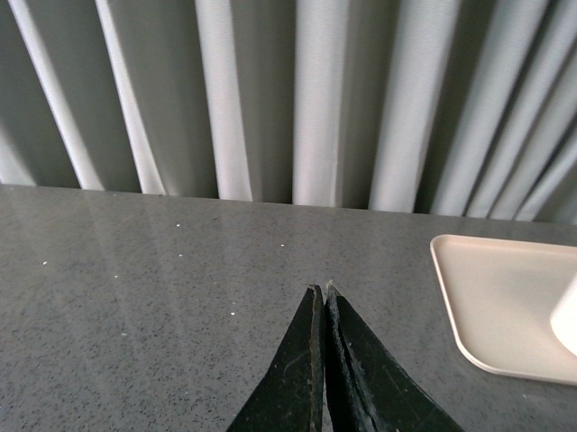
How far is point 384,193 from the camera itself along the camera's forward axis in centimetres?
58.7

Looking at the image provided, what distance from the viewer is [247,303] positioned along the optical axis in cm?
41.8

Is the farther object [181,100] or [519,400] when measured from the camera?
[181,100]

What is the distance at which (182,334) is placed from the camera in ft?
1.24

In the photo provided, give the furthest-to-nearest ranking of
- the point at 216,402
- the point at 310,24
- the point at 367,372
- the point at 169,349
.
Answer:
the point at 310,24 > the point at 169,349 > the point at 216,402 > the point at 367,372

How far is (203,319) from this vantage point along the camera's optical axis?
1.303ft

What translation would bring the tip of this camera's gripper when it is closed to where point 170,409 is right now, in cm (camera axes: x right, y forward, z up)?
(-11.1, 20.9, -14.2)

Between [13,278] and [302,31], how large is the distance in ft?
1.58

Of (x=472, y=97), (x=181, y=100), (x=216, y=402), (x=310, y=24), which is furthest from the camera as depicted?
(x=181, y=100)

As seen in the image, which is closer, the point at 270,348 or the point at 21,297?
the point at 270,348

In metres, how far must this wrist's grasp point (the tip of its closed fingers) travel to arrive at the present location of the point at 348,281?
0.36

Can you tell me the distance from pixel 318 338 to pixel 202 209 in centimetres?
54.2

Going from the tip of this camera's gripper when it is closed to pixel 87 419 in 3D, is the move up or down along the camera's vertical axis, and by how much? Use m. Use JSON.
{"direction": "down", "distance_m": 0.148}

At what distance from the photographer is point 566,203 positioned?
58.0cm

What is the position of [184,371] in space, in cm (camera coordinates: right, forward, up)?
(-9.9, 34.3, -14.4)

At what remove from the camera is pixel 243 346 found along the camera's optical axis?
1.203 ft

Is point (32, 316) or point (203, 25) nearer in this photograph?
point (32, 316)

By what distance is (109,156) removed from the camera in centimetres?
61.3

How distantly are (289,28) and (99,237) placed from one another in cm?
40.2

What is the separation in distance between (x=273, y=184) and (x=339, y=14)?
281 mm

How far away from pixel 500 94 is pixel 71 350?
58.2 centimetres

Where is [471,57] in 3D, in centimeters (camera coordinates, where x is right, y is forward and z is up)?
(24.2, 46.9, 21.7)

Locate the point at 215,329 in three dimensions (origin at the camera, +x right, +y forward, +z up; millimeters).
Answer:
(-78, 385, -116)

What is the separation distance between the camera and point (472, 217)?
594 mm

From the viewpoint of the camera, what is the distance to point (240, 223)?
0.56 m

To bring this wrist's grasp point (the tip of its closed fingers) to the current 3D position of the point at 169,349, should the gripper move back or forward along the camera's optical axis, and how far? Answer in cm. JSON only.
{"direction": "forward", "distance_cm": 26.2}

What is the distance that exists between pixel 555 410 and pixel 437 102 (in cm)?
36.9
